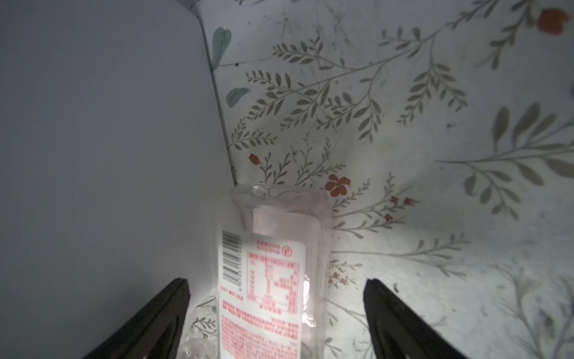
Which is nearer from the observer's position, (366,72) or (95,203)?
(95,203)

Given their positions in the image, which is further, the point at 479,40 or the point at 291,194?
the point at 291,194

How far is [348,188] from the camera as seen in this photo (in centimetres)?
12.4

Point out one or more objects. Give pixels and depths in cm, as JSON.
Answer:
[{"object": "pink-printed label", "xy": [263, 280], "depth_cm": 10.3}]

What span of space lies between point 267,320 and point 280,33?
6.36 inches

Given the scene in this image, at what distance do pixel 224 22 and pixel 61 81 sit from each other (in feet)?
0.38

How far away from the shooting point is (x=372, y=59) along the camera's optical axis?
111 millimetres

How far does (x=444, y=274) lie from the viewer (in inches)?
4.18

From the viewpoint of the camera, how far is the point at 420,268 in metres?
0.11

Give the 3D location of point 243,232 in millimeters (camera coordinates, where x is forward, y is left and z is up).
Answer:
(105, 17, -28)

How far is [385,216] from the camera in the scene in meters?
0.12

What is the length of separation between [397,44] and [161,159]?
137mm

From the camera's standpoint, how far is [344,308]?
0.438 ft

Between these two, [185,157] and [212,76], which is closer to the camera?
[185,157]

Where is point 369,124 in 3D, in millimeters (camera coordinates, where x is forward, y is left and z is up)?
(115, -53, 27)

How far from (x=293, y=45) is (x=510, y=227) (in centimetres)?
14.5

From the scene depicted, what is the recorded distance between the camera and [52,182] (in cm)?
7.0

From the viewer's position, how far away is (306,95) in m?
0.13
